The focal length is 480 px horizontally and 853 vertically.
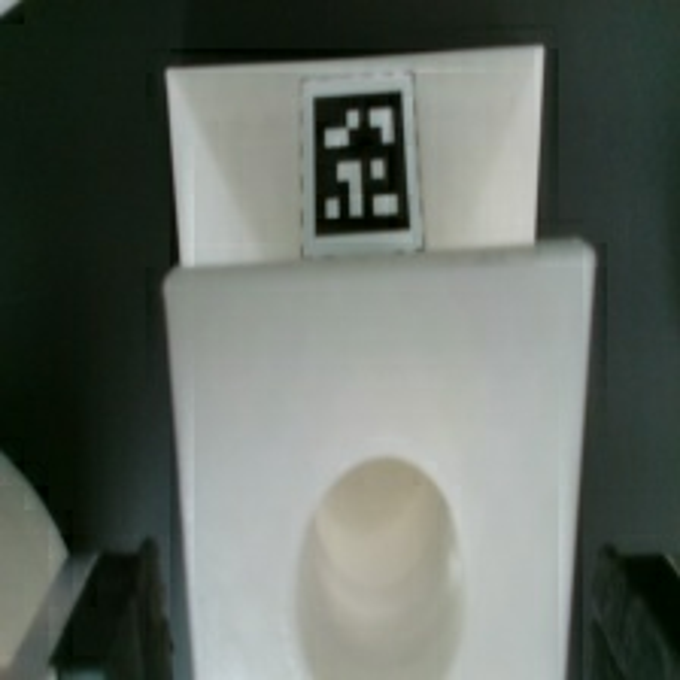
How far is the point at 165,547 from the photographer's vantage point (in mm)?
139

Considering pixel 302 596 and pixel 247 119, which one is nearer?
pixel 302 596

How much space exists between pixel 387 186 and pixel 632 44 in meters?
0.07

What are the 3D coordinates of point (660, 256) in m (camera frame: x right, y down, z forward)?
(0.085, -0.012, 0.129)

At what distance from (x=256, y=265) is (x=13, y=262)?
0.10m

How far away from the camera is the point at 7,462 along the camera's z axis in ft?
0.43

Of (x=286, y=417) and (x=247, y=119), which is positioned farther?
(x=247, y=119)

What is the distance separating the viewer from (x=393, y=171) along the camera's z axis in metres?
0.11

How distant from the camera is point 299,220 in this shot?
0.11 metres

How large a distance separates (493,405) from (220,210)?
0.07m

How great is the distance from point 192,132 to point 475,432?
7.7 cm

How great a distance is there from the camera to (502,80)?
0.378 feet

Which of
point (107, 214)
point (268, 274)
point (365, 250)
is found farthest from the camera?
point (107, 214)

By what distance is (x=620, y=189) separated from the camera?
0.414 ft

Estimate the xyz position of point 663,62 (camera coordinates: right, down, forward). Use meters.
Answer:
(0.081, -0.039, 0.121)

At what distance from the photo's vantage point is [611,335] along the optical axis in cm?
13.2

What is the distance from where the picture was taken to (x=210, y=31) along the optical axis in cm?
11.7

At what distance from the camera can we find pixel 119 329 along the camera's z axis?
128 millimetres

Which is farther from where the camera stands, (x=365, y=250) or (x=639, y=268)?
(x=639, y=268)

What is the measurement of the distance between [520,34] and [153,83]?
0.09 meters

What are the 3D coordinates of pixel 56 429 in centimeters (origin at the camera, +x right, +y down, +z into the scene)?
(-7.9, 1.5, 13.2)

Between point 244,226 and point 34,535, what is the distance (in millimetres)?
76

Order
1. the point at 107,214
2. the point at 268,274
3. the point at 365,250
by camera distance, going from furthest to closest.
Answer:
the point at 107,214, the point at 365,250, the point at 268,274
